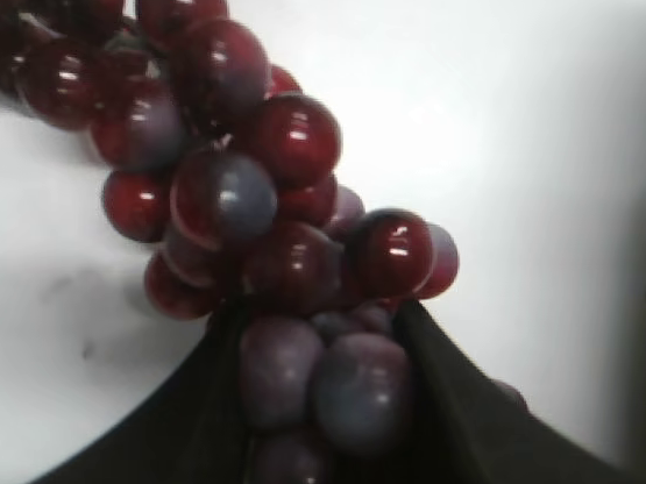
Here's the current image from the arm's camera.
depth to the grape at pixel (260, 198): 0.092 metres
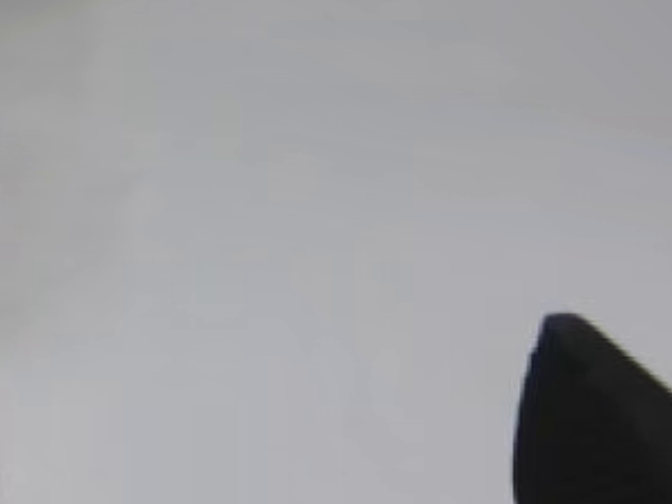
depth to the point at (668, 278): 0.378 metres
